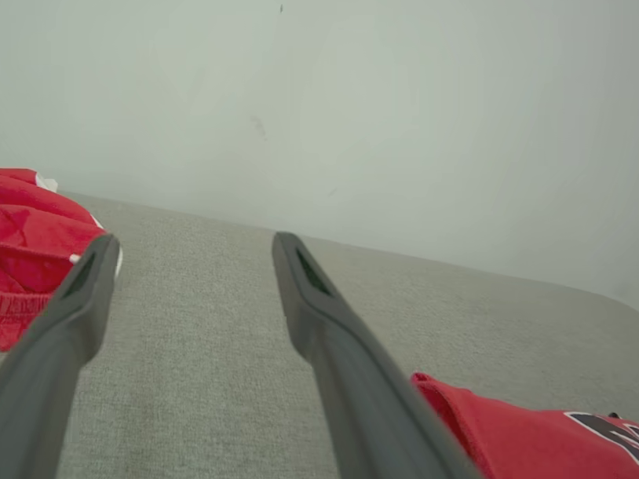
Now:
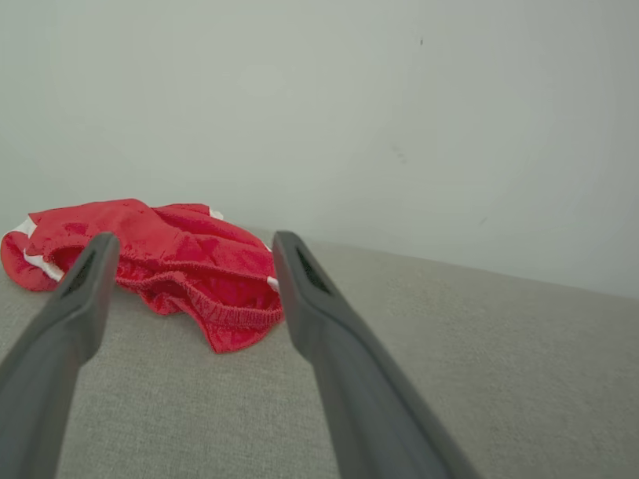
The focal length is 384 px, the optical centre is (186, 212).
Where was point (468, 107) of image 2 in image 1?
[320, 83]
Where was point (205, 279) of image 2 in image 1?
[1, 259]
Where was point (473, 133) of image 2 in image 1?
[324, 110]
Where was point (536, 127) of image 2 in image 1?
[377, 107]
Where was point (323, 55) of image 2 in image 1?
[184, 15]
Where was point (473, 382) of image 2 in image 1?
[289, 360]
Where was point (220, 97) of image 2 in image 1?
[73, 52]
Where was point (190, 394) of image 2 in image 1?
out of view
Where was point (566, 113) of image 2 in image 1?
[403, 96]
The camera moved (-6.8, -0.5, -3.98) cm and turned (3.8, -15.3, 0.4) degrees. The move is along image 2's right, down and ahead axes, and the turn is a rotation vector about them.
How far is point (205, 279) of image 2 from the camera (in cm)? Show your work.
Match in image 1: (1, 259)
Lens distortion: small
Corrected for the turn = (1, 259) rotated by (-3.8, 15.3, -0.4) degrees = (115, 281)
Shift in x = 115 - 205 = -90 px
Pixels from centre = 115 - 186 = -71 px
Depth = (focal length * move right - pixels from centre * move ahead) / shift = (384 * (-6.8) - (-71) * (-3.98)) / (-90) = (-2611.2 - 282.58) / (-90) = -2893.78 / (-90) = 32.2 cm
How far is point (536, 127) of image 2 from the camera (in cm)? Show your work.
Match in image 1: (377, 107)
Lens distortion: too large to triangulate
Depth ≈ 54.7 cm
